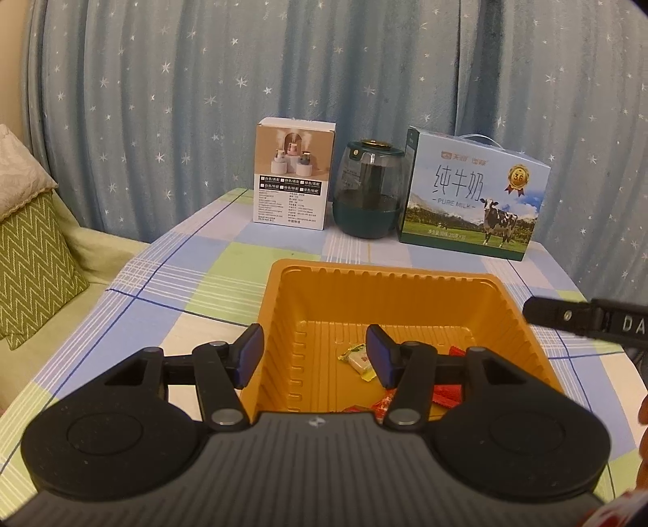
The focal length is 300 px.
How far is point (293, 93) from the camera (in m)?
0.64
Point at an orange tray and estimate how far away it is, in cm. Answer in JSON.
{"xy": [318, 310], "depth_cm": 33.3}
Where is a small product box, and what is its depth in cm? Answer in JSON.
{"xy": [293, 152], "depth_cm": 48.6}
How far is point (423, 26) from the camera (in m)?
0.46
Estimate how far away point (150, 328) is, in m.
0.30
